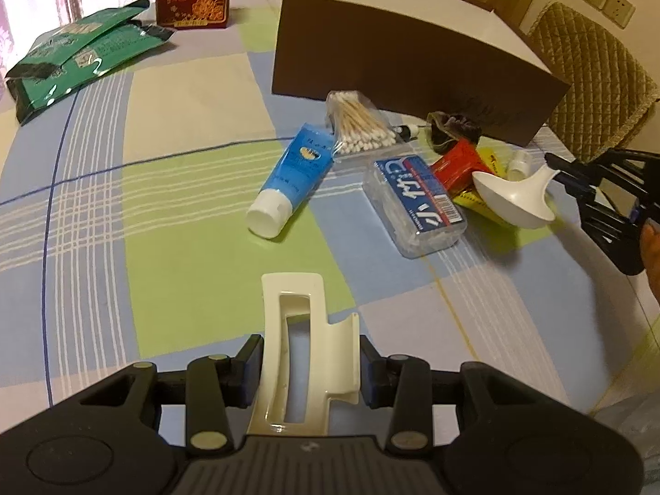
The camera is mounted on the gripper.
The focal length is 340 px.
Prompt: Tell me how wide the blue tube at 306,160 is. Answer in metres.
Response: In reality, the blue tube at 306,160 is 0.032m wide.

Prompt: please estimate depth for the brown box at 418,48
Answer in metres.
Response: Seen from the camera, the brown box at 418,48 lies at a depth of 0.276m.

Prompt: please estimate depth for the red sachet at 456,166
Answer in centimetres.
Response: Looking through the camera, the red sachet at 456,166 is about 27.2cm away.

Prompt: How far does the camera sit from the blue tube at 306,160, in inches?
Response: From the viewpoint of this photo, the blue tube at 306,160 is 10.8in away.

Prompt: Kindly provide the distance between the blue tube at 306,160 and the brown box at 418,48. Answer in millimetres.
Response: Measured point to point, the blue tube at 306,160 and the brown box at 418,48 are 164mm apart.

